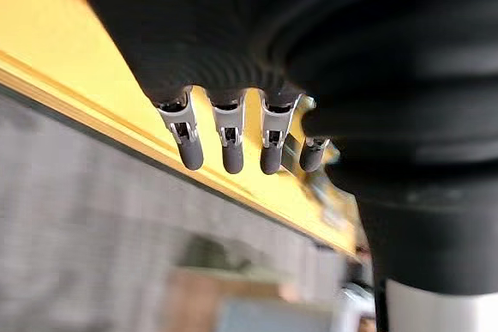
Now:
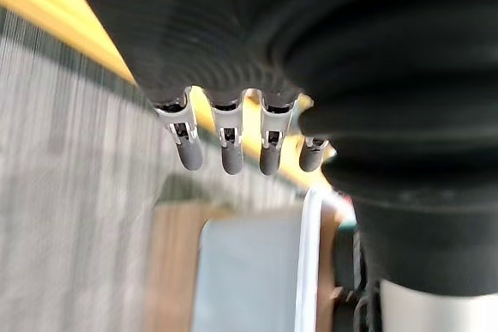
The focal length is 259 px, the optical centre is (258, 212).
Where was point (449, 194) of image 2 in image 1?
on the gripper
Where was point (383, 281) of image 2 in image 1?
on the gripper
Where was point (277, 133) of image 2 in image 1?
on the gripper
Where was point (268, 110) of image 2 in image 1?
on the gripper
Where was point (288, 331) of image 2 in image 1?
out of view
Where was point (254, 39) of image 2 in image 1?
on the gripper
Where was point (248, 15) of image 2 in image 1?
on the gripper
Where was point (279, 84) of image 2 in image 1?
on the gripper
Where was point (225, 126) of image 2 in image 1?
on the gripper
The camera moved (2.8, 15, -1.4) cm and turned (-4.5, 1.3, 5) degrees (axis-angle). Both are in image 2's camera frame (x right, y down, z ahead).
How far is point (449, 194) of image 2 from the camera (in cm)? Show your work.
Same point in image 1: it moves with the camera, so can't triangulate
Estimated depth ≈ 4.2 cm
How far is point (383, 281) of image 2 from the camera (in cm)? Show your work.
Same point in image 1: it moves with the camera, so can't triangulate
Estimated depth ≈ 5.9 cm
